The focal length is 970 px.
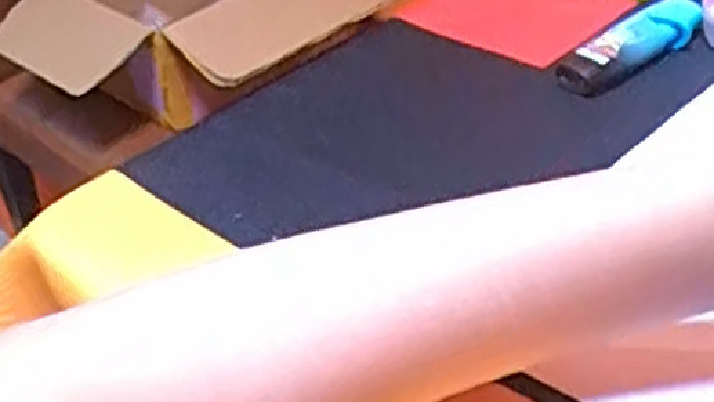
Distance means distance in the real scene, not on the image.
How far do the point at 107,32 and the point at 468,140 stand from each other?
76.1 centimetres

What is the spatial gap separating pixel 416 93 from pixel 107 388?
238mm

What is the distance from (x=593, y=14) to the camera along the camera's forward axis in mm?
483

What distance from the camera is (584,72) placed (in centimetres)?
41.5

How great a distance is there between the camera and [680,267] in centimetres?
24.5

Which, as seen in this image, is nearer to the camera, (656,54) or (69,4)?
(656,54)

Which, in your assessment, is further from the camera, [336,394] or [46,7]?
[46,7]

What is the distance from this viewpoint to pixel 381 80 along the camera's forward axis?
0.453 m

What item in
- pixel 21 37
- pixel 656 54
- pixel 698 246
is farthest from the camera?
pixel 21 37

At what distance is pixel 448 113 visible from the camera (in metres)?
0.437

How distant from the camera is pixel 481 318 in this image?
249 mm

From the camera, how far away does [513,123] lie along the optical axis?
424 millimetres

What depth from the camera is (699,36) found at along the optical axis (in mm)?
445

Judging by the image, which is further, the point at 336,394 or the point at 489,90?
the point at 489,90

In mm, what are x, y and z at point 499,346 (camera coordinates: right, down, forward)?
(38, 39, 256)

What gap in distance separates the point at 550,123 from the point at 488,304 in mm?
188

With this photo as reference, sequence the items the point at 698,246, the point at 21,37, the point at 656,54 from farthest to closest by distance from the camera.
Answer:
1. the point at 21,37
2. the point at 656,54
3. the point at 698,246

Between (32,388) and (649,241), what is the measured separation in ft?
0.538

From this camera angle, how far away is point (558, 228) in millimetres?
248

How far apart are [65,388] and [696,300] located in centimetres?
16.7

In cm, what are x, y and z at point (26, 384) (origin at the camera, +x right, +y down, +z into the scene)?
(-8.7, 4.8, 25.7)

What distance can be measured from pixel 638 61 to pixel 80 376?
278mm

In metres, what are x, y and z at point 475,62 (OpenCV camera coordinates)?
(0.054, -0.063, 0.441)
